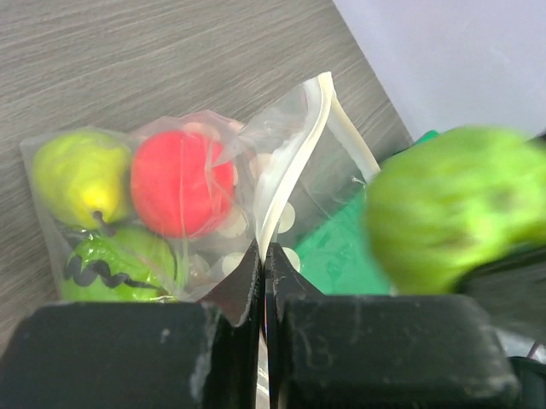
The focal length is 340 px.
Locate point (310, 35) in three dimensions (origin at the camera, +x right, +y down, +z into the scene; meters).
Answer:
(0.055, -0.254, 0.495)

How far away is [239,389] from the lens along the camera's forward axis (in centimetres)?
5.7

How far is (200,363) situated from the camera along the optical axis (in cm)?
3.1

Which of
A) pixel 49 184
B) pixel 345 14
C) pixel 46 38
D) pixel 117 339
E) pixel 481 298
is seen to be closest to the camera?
pixel 117 339

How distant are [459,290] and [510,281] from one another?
0.044 ft

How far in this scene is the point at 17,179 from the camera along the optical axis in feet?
0.843

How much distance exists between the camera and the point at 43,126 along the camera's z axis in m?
0.274

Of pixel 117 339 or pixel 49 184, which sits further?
pixel 49 184

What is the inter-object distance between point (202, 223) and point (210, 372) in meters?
0.216

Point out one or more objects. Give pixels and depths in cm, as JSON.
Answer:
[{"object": "red apple", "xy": [181, 183], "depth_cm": 23.3}, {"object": "yellow-green pear", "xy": [76, 175], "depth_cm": 22.5}]

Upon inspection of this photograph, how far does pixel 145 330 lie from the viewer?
1.27 inches

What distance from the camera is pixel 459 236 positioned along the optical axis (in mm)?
100

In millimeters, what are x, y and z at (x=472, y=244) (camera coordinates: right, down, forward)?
(59, 12, 99)

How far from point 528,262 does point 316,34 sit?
1.620ft

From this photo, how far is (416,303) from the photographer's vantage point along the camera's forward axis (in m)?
0.034

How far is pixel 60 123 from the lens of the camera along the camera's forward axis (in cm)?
28.2

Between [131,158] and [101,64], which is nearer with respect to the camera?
[131,158]

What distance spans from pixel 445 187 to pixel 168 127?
284 millimetres
